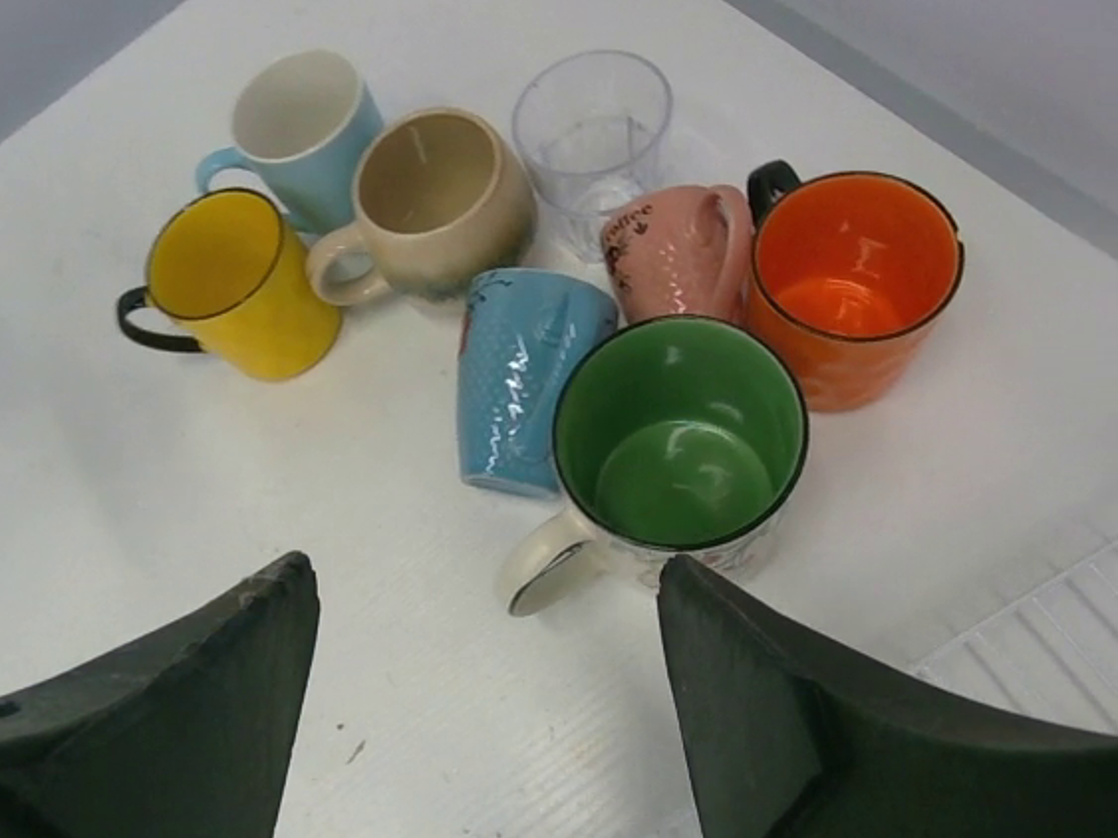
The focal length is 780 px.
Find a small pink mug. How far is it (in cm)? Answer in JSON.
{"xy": [676, 245], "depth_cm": 38.5}
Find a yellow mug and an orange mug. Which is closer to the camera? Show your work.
Yellow mug: at (225, 273), depth ≈ 46.7 cm
Orange mug: at (856, 249), depth ≈ 38.1 cm
Comparison: 38.1 < 46.7
Closer to the camera: orange mug
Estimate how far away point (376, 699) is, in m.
0.413
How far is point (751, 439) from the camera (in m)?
0.383
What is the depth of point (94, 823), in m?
0.067
